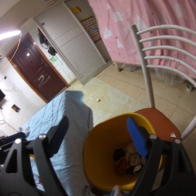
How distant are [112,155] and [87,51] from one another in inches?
78.74

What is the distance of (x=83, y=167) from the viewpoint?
0.648 ft

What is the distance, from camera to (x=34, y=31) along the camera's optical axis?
151.6cm

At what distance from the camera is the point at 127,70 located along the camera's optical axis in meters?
1.629

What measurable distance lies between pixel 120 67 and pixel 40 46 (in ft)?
6.878

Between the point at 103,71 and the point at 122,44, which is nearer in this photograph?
the point at 122,44

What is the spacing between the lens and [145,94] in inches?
42.27

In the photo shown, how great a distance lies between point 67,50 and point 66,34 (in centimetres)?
36.5

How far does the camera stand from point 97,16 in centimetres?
107.7

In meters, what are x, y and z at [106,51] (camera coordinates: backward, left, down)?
(-2.086, -0.207, -1.141)

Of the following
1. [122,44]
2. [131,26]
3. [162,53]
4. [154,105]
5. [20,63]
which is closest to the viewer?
[131,26]

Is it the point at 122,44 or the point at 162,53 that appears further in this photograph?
the point at 122,44

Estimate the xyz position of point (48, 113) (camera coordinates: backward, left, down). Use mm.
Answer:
(-303, 181, 57)

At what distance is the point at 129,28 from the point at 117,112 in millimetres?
971

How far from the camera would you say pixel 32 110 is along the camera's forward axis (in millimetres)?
2025

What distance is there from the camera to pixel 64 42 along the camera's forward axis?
157.4 cm

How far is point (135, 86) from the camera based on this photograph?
4.115 feet
